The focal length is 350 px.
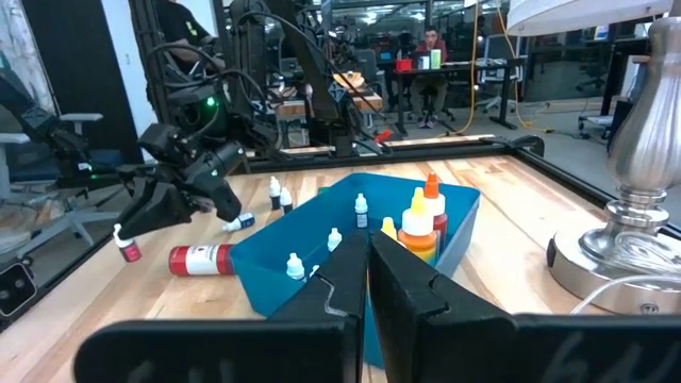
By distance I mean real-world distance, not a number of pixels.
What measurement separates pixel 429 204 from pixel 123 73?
11.934 feet

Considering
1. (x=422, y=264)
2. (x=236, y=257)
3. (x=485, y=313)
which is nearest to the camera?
(x=485, y=313)

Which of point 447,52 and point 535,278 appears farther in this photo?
point 447,52

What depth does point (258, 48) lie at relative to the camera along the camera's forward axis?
1.739ft

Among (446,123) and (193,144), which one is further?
(446,123)

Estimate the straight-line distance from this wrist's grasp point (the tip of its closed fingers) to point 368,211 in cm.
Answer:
41.2

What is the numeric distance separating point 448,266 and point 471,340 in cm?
29.5

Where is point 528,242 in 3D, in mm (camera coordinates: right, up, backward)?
(234, -66, -433)

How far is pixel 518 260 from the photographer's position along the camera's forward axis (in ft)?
1.308

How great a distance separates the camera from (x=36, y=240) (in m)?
2.121

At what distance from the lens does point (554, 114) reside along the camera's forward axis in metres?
3.903

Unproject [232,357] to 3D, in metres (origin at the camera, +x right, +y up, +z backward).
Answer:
(-0.011, -0.017, -0.035)

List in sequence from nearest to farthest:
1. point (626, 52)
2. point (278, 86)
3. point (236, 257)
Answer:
1. point (236, 257)
2. point (278, 86)
3. point (626, 52)

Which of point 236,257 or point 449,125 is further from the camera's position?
point 449,125

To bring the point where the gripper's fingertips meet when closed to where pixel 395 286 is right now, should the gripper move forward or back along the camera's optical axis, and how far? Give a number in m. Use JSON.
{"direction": "back", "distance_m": 0.034}

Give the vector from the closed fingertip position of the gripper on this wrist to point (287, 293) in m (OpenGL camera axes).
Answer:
(-0.055, -0.070, -0.189)

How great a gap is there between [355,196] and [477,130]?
338.3 cm

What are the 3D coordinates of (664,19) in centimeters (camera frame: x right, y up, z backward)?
(25.8, 13.5, -27.6)

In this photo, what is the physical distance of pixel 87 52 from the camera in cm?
297.0

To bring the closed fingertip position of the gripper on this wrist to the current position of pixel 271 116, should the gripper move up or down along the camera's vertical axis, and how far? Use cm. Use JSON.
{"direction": "up", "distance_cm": 13.4}

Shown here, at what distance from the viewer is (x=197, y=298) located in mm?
375

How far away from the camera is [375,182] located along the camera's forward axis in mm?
497

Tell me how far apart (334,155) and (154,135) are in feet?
1.363

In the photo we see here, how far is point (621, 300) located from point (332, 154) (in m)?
0.568

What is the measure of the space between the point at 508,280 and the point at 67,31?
3781 mm

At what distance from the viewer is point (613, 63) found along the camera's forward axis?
3.405 m

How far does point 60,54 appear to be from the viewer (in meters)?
2.907
